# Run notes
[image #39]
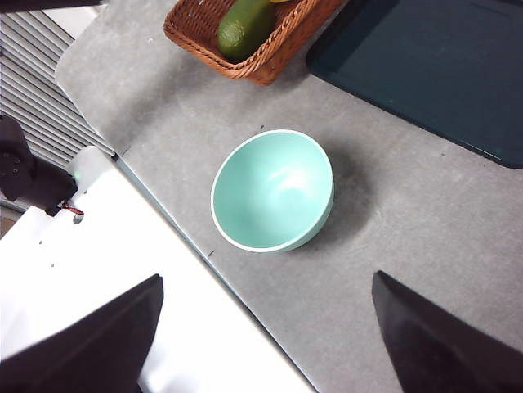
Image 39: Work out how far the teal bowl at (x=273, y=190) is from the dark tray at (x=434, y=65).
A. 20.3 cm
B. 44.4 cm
A
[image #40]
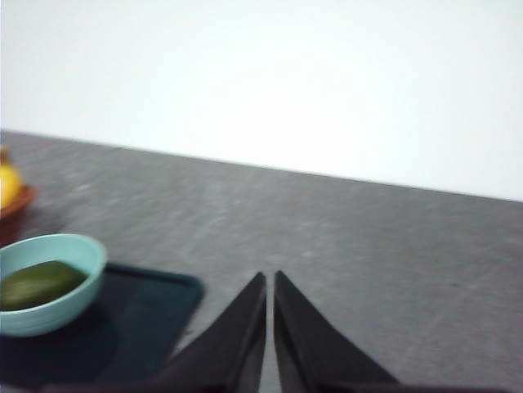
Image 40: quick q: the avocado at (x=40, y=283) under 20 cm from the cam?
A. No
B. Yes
A
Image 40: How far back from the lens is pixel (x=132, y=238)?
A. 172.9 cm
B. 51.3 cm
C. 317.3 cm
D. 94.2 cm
B
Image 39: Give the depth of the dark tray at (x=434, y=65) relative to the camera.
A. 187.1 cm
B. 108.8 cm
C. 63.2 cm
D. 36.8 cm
D
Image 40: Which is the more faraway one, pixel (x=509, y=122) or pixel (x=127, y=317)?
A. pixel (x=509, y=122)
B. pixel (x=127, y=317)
A
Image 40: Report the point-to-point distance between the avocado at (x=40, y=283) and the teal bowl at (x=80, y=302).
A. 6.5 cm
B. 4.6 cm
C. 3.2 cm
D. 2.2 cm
B
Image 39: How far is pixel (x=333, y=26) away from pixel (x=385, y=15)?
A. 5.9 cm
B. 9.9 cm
A
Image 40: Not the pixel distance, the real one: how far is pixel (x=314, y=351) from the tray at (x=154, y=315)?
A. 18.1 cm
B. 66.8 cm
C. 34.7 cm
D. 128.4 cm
C
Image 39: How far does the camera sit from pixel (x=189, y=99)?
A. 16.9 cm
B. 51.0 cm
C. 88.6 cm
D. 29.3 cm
B
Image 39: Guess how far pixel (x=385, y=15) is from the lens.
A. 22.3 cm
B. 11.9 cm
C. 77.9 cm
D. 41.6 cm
D
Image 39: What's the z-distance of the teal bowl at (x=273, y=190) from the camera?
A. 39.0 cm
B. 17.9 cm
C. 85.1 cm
A
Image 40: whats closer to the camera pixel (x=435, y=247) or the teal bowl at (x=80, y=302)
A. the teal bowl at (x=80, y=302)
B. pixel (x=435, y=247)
A
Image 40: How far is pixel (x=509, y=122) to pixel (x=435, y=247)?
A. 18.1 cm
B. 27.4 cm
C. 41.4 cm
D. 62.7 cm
B
